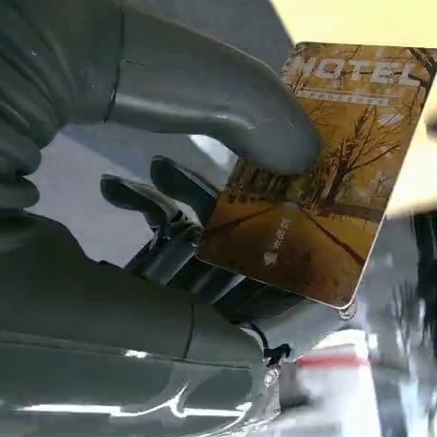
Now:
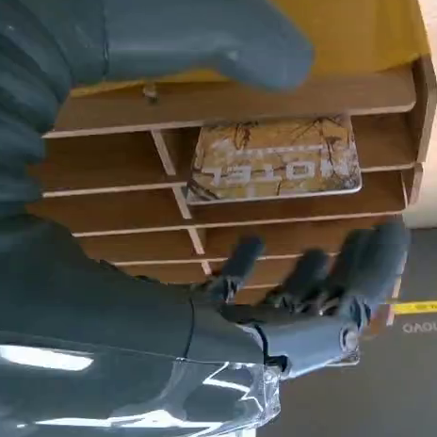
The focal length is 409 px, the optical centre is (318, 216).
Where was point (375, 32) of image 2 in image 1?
out of view
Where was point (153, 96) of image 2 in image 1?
out of view
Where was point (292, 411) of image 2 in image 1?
out of view
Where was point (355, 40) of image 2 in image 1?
out of view
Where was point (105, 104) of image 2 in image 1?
out of view
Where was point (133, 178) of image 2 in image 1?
out of view
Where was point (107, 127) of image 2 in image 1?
out of view
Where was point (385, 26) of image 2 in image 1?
out of view
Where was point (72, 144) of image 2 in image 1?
out of view
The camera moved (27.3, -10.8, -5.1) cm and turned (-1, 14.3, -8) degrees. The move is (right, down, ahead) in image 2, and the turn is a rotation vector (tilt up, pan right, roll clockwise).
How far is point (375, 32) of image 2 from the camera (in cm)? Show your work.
Match in image 1: out of view, so can't triangulate
Depth: about 15.0 cm
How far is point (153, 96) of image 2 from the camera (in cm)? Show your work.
Match in image 1: out of view, so can't triangulate
Depth: about 15.1 cm
